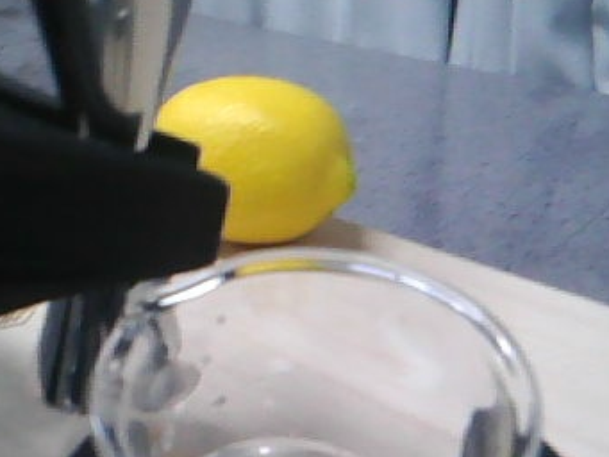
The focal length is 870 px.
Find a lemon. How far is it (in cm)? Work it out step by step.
Pixel: (270, 136)
Opposite edges: (223, 78), (313, 228)
Size in pixels = √((313 - 223)² + (228 - 78)²) = 175 px
Actual size ≈ 6.6 cm
Distance from the camera = focal length · actual size / size in pixels = 870 · 6.6 / 175 = 32.8 cm
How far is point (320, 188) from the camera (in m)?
0.32
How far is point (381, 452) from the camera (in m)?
0.13
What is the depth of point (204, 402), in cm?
12.5
